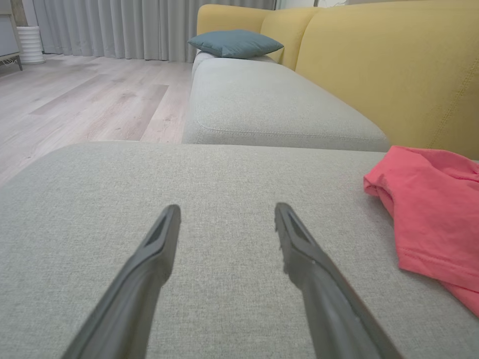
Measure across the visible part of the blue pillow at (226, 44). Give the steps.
Actual span ≈ 62.2 cm
Edges: (189, 44), (281, 44)
Span in the image = 281 − 189 = 92 px
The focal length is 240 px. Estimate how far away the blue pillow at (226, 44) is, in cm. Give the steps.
Distance = focal length × actual span / span in the image = 240 × 62.2 / 92 = 162.3 cm
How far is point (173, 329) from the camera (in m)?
0.169
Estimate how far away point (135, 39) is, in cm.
316.1
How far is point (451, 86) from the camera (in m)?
0.535
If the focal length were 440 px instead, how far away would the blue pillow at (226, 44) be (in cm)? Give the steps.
Distance = focal length × actual span / span in the image = 440 × 62.2 / 92 = 297.5 cm
